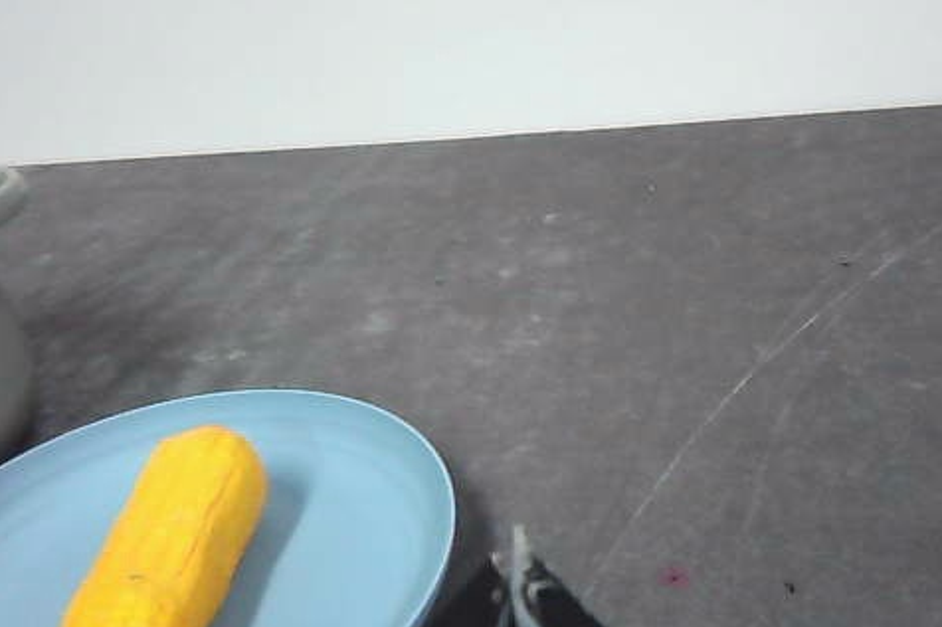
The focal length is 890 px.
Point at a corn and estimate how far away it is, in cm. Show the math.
Location: (145, 606)
Edge pixels: (93, 565), (208, 624)
Size in the image = √((208 − 93)² + (624 − 565)²) = 129 px
True size ≈ 3.8 cm
Distance from the camera = focal length × true size / size in the image = 890 × 3.8 / 129 = 26.2 cm
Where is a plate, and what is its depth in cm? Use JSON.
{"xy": [343, 566], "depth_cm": 31.3}
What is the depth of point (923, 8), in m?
0.660
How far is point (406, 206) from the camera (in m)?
0.631
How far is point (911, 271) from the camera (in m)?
0.464
